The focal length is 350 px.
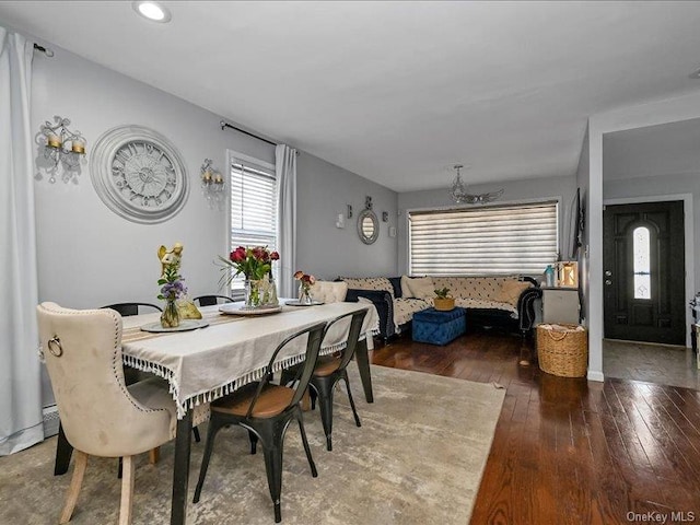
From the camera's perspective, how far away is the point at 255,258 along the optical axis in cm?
236

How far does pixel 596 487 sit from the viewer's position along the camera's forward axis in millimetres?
1784

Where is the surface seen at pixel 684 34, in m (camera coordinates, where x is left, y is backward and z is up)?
(-2.13, -2.25, 1.45)

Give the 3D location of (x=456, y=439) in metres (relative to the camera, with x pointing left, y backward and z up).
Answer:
(-0.69, -2.28, -1.14)

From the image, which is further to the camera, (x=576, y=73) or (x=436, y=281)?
(x=436, y=281)

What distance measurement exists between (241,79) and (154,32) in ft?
2.29

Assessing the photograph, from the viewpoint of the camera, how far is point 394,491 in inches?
68.8

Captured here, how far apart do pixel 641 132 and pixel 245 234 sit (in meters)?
4.16

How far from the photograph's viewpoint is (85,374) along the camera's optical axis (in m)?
1.37

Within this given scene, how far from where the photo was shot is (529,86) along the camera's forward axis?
295 centimetres

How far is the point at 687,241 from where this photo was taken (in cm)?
473

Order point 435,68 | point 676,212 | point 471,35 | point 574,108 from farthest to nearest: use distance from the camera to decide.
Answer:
point 676,212
point 574,108
point 435,68
point 471,35

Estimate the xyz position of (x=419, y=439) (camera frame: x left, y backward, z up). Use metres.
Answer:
(-0.45, -2.27, -1.14)

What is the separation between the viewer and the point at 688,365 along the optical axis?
392 centimetres

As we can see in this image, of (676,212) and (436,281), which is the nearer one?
(676,212)

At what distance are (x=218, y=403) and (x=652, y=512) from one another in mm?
2079

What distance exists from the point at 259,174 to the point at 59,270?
85.4 inches

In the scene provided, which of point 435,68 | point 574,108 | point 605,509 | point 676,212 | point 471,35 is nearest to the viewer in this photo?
point 605,509

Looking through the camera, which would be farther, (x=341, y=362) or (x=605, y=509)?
(x=341, y=362)

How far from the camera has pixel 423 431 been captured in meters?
2.38

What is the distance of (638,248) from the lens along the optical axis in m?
5.07

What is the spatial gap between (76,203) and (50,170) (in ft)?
0.84

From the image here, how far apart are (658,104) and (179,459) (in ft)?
14.9
